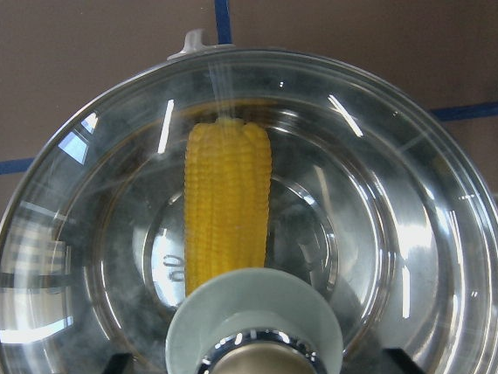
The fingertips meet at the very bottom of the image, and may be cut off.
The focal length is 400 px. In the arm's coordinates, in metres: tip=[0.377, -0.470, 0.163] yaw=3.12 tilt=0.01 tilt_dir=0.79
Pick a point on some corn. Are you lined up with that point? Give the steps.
Corn: at (228, 163)
Where the gripper would land: (254, 358)
Offset right in the image: about -0.009 m
Offset up in the image: about 0.078 m
Image right, in the arm's axes = (cos(yaw), sin(yaw)) = (cos(3.12), sin(3.12)) = (-1.000, 0.022)
Image up, in the arm's axes = (-sin(yaw), cos(yaw)) = (-0.022, -1.000)
Move = offset right * image right + offset up * image up = -0.009 * (-1.000, 0.022) + 0.078 * (-0.022, -1.000) = (0.007, -0.078) m
New position = tip + move = (0.377, -0.470) + (0.007, -0.078) = (0.384, -0.548) m
Length of the move = sqrt(0.007^2 + (-0.078)^2) = 0.078 m
Lined up (within 0.02 m)? 0.078 >= 0.02, so no
